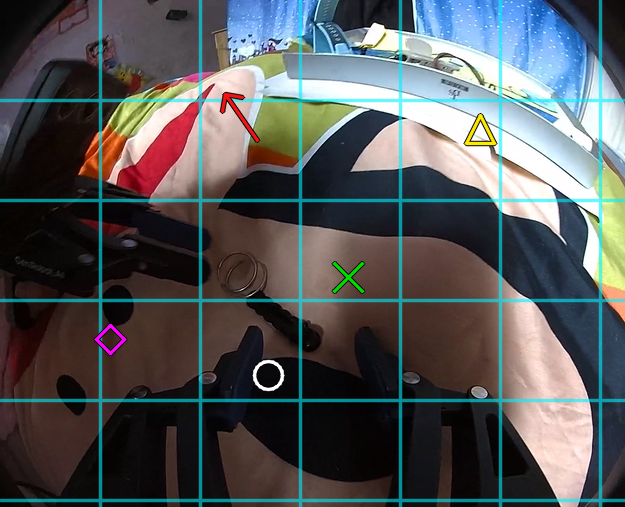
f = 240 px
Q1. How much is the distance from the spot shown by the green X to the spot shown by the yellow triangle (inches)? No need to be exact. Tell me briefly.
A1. Approximately 7 inches.

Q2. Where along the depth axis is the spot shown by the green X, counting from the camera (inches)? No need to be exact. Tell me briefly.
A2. Close to 5 inches.

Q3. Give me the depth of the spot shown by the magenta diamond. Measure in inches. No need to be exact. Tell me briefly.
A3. Maybe 4 inches.

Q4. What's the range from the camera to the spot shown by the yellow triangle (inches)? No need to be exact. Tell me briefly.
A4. The depth is 5 inches.

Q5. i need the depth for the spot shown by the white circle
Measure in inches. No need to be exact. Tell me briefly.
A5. Close to 5 inches.

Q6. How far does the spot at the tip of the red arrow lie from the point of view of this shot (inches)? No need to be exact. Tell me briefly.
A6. Looks like 9 inches.

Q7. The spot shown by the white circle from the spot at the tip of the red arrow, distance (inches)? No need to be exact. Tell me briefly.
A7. That's roughly 12 inches.

